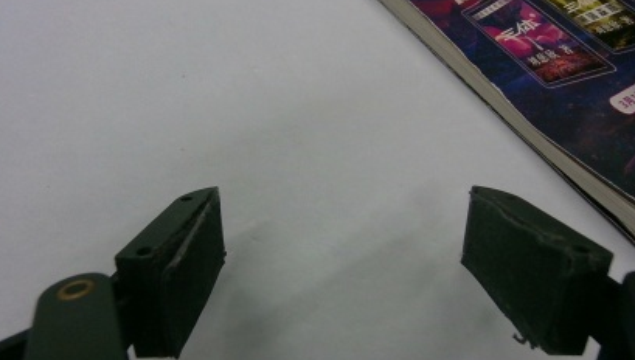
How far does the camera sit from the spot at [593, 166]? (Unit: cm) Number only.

12.5

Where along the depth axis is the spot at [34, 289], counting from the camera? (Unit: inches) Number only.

4.1

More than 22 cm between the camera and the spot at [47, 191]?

no

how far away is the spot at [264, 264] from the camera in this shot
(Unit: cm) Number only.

11.2

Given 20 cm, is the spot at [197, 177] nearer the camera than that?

yes

